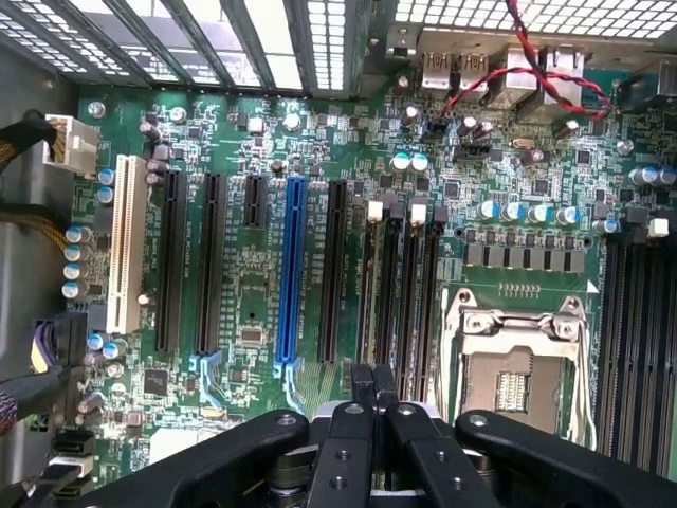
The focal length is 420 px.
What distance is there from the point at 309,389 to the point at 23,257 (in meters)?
0.15

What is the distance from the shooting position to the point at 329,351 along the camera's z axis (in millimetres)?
205

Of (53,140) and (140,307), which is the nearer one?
(53,140)

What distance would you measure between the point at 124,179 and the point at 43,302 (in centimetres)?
7.2

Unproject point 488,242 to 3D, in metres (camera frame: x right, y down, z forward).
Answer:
(0.076, -0.008, 0.211)

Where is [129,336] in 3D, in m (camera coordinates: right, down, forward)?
(-0.107, 0.040, 0.212)

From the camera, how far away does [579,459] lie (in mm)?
85

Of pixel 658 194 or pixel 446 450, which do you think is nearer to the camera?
pixel 446 450

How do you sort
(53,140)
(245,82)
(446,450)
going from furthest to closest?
(245,82) > (53,140) > (446,450)

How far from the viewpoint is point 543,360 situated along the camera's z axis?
209mm

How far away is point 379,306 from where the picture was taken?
210 millimetres

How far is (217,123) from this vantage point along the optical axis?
0.21 m

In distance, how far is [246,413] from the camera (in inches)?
8.36

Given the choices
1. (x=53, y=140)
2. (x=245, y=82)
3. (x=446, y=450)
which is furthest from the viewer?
(x=245, y=82)

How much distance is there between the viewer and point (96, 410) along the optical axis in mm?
210

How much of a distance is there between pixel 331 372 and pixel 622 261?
157 millimetres

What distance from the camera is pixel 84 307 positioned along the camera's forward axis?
21.1 centimetres

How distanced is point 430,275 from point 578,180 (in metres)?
0.09

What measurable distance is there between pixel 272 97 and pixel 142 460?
7.80 inches

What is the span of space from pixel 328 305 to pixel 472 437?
11.4cm

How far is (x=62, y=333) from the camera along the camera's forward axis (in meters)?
0.19

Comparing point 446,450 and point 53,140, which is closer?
point 446,450

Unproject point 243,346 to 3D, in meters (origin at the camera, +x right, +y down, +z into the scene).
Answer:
(-0.048, 0.045, 0.212)
